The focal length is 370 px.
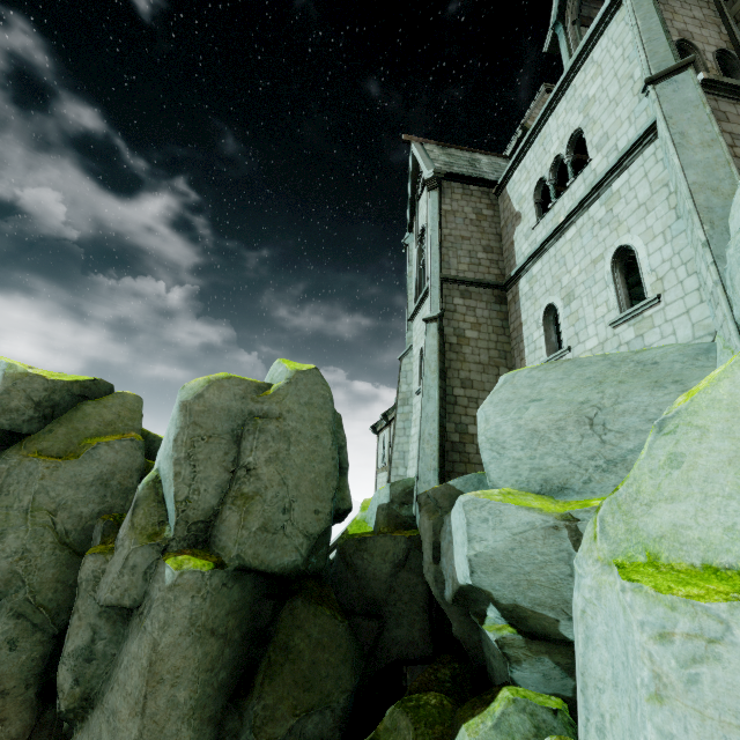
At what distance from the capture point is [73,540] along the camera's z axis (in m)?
8.38

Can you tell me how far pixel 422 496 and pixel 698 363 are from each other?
7.17 metres

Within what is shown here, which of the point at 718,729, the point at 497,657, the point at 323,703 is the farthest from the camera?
the point at 323,703

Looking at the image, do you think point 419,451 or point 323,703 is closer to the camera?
point 323,703

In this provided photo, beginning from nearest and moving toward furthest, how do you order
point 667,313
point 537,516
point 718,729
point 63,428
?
point 718,729
point 537,516
point 667,313
point 63,428

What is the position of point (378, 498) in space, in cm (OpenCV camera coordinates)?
(29, 435, 1249)

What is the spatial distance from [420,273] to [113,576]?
54.0 feet

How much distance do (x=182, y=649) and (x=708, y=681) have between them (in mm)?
7837

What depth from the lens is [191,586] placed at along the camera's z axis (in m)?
6.82

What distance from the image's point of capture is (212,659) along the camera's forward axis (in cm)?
690

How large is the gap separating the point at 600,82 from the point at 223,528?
53.0 ft

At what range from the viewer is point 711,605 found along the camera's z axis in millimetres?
1677

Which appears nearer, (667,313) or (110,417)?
(667,313)

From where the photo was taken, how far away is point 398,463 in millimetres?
16781

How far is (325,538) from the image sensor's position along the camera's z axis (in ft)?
30.4

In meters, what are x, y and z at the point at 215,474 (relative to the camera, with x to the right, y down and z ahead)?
(-3.45, 2.34, 8.27)

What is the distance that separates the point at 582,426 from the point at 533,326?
7.20m

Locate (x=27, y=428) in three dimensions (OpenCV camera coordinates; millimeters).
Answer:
(-8057, 1372, 8695)

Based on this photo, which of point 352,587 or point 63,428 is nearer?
point 63,428

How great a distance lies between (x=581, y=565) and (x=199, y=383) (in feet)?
27.4

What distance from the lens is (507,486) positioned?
753 centimetres

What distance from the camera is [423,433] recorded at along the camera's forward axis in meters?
12.9

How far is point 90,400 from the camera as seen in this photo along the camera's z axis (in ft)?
33.5
